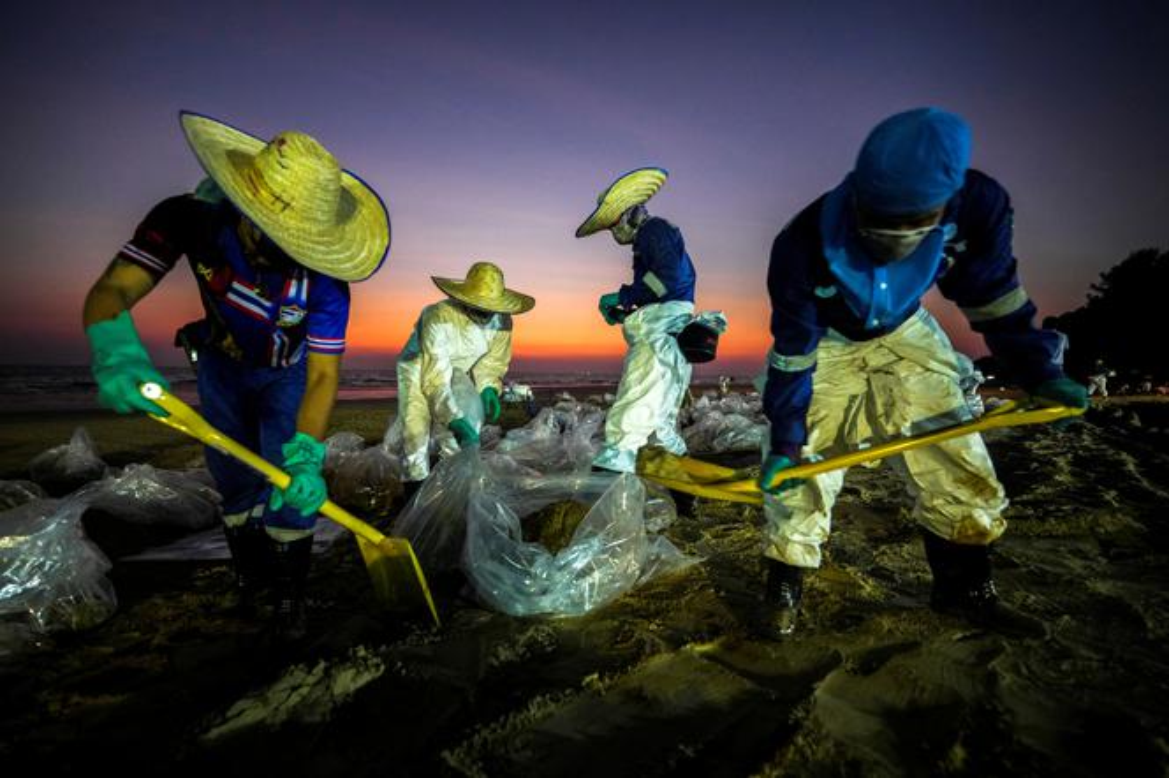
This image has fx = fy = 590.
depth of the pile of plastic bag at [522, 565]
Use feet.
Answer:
4.9
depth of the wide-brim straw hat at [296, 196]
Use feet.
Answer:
4.4
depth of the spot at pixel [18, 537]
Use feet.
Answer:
4.8
